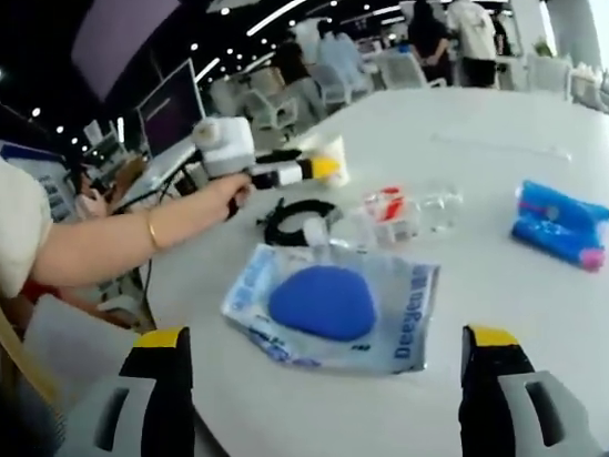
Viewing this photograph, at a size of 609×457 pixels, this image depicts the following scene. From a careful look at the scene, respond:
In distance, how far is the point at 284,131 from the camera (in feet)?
8.971

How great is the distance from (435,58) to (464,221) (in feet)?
7.845

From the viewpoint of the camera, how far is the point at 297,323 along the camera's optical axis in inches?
8.15

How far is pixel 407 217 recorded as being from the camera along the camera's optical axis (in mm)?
213

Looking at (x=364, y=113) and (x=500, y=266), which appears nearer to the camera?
(x=500, y=266)

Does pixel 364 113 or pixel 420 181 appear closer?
pixel 420 181

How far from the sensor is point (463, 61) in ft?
5.004

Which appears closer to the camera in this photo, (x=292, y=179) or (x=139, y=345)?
(x=139, y=345)

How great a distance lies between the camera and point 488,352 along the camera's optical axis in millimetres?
60

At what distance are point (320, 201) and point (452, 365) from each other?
0.281 metres

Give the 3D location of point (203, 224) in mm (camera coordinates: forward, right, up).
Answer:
(282, -129, 5)

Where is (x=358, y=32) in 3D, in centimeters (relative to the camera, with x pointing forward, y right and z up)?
(240.9, 69.5, 277.6)

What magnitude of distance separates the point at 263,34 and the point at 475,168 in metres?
4.975

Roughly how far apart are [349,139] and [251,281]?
43.5cm

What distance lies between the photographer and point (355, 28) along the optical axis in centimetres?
238.2

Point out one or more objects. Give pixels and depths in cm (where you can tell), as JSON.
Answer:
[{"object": "cup", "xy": [327, 151], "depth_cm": 33.7}, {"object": "clear plastic bottle", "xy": [408, 212]}, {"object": "blue packet", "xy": [564, 223]}]

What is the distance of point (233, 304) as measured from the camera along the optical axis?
0.241 meters

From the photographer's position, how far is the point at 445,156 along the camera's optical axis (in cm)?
33.6
